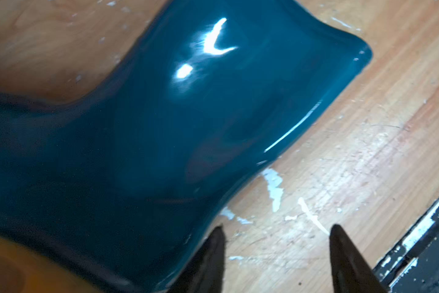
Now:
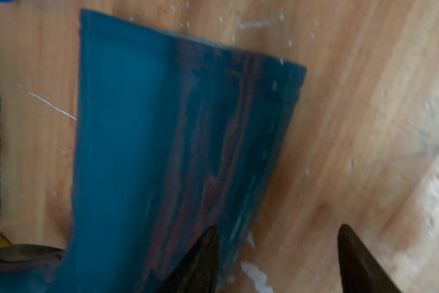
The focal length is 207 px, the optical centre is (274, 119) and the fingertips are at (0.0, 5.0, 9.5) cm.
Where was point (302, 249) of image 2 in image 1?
[318, 164]
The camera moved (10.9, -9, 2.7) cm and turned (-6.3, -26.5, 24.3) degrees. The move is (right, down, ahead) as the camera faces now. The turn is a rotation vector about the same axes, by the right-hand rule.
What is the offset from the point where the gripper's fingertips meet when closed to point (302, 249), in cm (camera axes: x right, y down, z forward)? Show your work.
Match in image 1: (318, 164)
Lens distortion: small
With the camera's turn undone = (318, 164) rotated by (6.3, 26.5, -24.3) degrees = (449, 98)
Disparity in y = 98 − 249 = -151 px
Pixels from centre = 98 − 119 = -21 px
Depth = (focal length × move down − pixels from centre × move ahead) / disparity = (207 × (-9) − (-21) × 2.7) / (-151) = (-1863 − (-56.7)) / (-151) = -1806.3 / (-151) = 12.0 cm
Right of the camera ≈ 1.6 cm
Down from the camera ≈ 7.1 cm
Offset = (right, down, depth) − fingertips = (1.6, 7.1, 12.0) − (0.0, 5.0, 9.5) = (1.6, 2.1, 2.5) cm
Between the fingers? no
